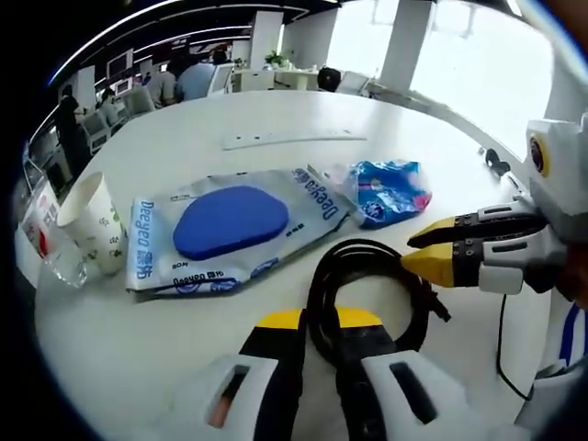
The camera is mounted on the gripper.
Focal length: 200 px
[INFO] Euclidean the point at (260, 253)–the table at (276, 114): 16.1 in
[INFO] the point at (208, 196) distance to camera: 7.0 in
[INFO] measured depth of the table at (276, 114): 16.7 in
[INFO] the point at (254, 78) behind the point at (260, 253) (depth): 78.2 in
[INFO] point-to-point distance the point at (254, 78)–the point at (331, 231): 119.8 in
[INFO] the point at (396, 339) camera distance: 4.9 in
